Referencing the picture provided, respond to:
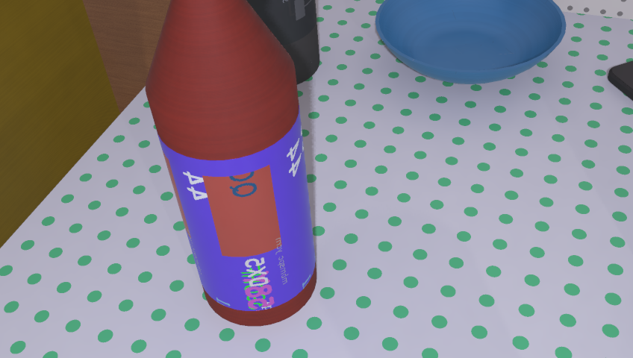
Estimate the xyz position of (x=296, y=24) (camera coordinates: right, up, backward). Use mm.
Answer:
(-15, 118, -525)

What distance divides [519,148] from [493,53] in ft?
0.374

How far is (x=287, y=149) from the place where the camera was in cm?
32.1

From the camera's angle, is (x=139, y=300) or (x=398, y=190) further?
(x=398, y=190)

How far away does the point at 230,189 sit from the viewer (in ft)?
1.042

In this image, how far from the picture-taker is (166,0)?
2.073 meters

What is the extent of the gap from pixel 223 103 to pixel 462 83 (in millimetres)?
287

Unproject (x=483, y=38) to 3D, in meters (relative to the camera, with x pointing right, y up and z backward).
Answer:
(0.141, 0.119, -0.584)

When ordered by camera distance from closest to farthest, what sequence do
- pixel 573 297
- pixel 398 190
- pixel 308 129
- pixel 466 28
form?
pixel 573 297
pixel 398 190
pixel 308 129
pixel 466 28

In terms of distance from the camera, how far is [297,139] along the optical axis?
0.328 meters

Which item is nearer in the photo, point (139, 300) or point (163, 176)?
point (139, 300)

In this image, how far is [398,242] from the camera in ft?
1.414

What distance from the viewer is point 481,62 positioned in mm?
559

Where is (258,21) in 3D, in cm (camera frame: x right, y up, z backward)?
(-2.5, 6.8, -29.7)

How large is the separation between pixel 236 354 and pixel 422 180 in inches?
6.90

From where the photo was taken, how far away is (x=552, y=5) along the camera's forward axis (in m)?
0.555

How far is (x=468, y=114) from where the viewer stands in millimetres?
518

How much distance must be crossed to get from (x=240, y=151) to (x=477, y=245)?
0.615 ft

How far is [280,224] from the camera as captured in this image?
34.4cm

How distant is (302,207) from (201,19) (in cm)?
11.8

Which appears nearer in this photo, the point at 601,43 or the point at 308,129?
the point at 308,129

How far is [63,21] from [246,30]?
1.985 ft

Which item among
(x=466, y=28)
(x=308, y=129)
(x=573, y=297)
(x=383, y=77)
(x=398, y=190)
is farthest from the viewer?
(x=466, y=28)
